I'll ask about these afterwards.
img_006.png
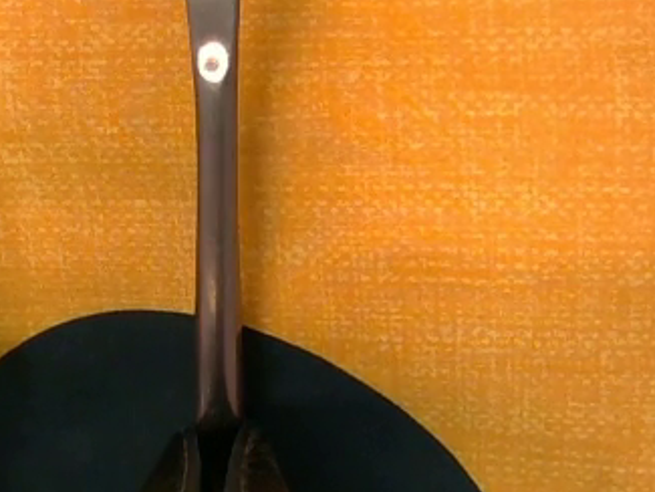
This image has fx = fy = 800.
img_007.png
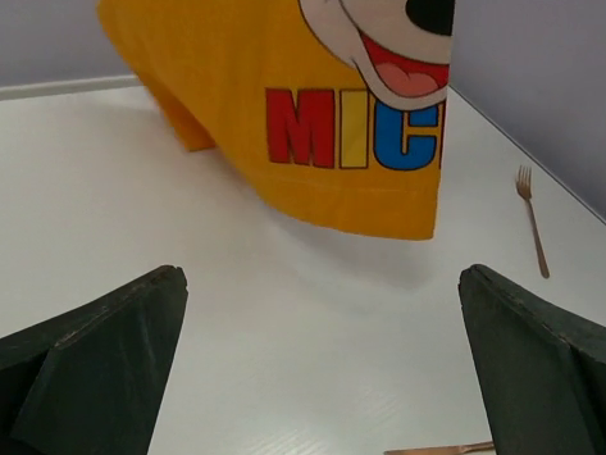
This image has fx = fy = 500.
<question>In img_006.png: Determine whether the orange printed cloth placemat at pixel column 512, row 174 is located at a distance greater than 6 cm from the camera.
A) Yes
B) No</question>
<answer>A) Yes</answer>
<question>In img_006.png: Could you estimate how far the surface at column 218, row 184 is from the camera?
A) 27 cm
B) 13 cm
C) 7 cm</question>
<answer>B) 13 cm</answer>
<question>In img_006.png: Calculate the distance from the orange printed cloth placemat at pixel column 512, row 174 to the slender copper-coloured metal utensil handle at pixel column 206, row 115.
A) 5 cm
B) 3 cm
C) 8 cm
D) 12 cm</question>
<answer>A) 5 cm</answer>
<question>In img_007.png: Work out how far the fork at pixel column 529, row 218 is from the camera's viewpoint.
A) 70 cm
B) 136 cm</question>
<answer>A) 70 cm</answer>
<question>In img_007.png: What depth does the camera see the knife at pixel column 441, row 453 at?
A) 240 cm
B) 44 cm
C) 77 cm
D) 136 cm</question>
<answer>B) 44 cm</answer>
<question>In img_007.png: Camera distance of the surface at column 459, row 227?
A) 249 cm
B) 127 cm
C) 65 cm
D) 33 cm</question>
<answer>C) 65 cm</answer>
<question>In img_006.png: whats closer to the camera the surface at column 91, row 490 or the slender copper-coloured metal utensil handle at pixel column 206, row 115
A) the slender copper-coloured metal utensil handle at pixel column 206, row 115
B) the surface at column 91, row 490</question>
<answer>A) the slender copper-coloured metal utensil handle at pixel column 206, row 115</answer>
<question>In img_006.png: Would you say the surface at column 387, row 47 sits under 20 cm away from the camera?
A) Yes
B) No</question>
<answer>A) Yes</answer>
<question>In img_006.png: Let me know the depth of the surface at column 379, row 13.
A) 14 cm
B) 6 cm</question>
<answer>A) 14 cm</answer>
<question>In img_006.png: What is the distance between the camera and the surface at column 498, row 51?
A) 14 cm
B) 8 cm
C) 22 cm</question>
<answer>A) 14 cm</answer>
